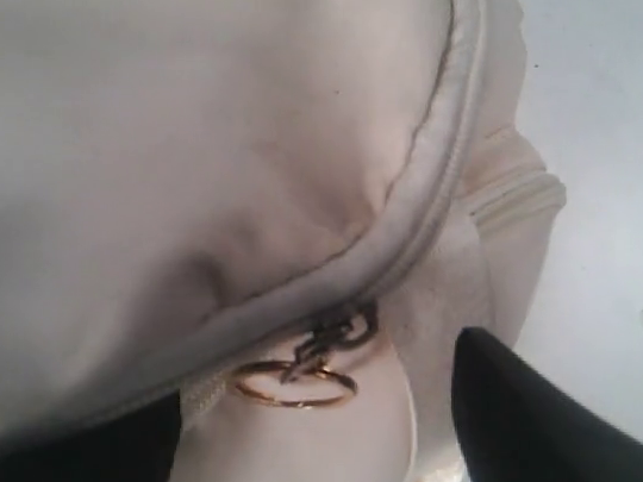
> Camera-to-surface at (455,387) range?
118 millimeters
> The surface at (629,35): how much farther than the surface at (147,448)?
323 millimeters
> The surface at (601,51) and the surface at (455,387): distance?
371 millimeters
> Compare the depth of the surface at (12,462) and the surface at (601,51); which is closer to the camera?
the surface at (12,462)
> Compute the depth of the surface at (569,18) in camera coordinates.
415 millimeters
